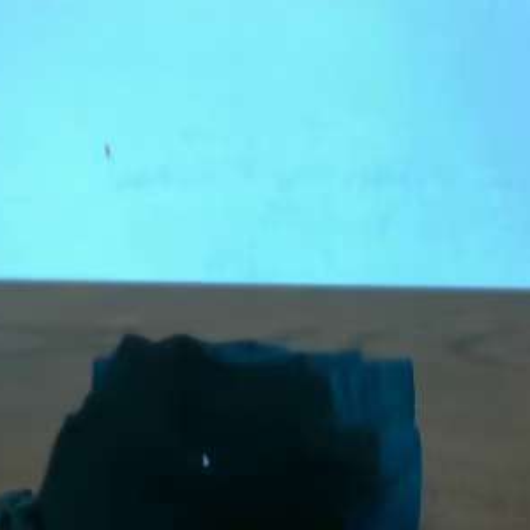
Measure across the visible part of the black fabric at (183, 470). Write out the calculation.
Actual size ≈ 21.7 cm
Opposite edges: (51, 454), (374, 495)
Size in pixels = √((374 - 51)² + (495 - 454)²) = 326 px
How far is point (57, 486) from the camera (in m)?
0.36
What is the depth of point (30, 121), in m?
0.56
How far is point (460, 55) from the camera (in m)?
0.52
